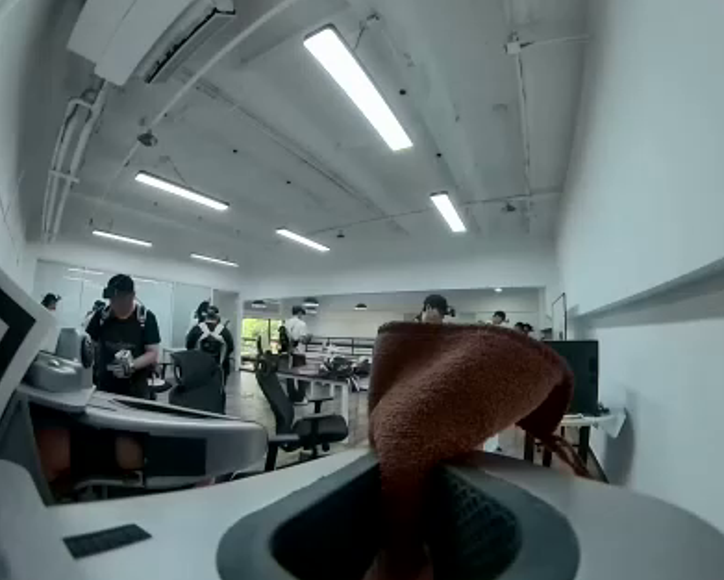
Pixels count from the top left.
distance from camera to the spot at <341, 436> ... 2.15 m.
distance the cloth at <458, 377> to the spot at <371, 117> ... 2.31 m.
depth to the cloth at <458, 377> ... 0.09 m.
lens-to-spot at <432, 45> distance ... 1.71 m.
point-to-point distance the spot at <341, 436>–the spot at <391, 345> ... 2.36 m.
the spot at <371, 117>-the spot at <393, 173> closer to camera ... The spot at <371, 117>.
